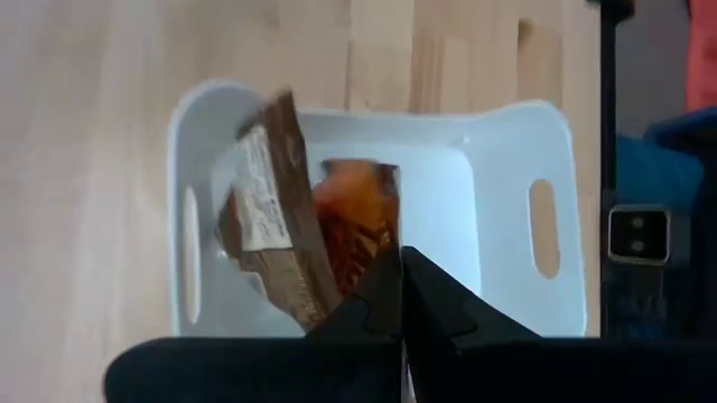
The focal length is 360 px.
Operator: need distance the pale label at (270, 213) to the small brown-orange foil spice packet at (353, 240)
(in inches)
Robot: 1.3 in
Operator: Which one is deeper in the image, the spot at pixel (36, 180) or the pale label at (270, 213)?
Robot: the spot at pixel (36, 180)
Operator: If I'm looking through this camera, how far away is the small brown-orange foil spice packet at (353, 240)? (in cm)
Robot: 13.4 cm
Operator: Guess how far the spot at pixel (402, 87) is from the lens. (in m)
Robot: 0.252 m
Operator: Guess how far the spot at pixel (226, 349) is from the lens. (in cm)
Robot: 3.4 cm
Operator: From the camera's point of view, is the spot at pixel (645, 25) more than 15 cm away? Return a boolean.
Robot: true
